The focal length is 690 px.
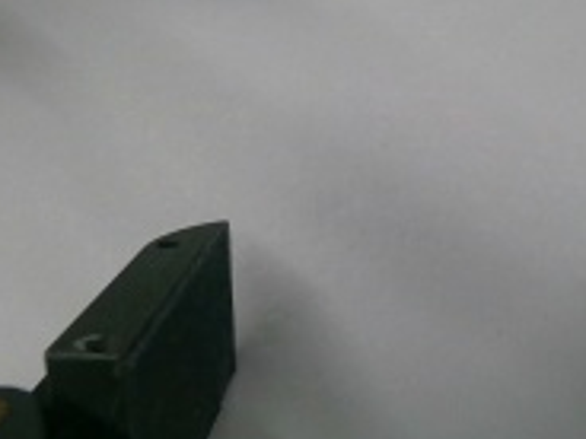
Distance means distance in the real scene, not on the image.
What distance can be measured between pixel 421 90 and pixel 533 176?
0.090ft

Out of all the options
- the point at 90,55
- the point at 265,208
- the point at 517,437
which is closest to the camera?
the point at 517,437

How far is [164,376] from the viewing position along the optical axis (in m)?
0.069

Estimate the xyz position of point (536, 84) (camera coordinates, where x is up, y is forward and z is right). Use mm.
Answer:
(26, 128, 47)

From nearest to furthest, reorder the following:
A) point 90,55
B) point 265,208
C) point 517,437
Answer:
point 517,437 → point 265,208 → point 90,55

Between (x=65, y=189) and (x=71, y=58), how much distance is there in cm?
3.1

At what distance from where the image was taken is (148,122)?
0.433ft

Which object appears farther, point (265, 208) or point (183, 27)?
point (183, 27)

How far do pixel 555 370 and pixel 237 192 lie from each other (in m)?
0.060

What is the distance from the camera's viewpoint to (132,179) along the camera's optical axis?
12.6 centimetres

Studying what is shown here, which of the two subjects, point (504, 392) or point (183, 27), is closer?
point (504, 392)

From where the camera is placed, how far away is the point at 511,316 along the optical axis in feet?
0.344

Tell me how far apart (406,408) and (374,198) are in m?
0.037

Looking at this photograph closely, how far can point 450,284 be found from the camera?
0.109 metres

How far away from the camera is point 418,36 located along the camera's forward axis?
0.449 ft

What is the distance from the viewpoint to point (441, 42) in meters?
0.135

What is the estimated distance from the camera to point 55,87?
0.138 meters

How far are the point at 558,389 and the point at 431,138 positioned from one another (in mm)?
50

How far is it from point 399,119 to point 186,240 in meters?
0.056

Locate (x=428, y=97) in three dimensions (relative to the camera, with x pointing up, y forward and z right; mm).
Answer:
(23, 129, 26)

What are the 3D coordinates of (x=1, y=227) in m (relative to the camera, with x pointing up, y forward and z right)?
(-0.001, 0.123, -0.048)

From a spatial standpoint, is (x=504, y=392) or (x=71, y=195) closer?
(x=504, y=392)

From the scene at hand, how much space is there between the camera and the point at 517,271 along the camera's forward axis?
0.109 meters
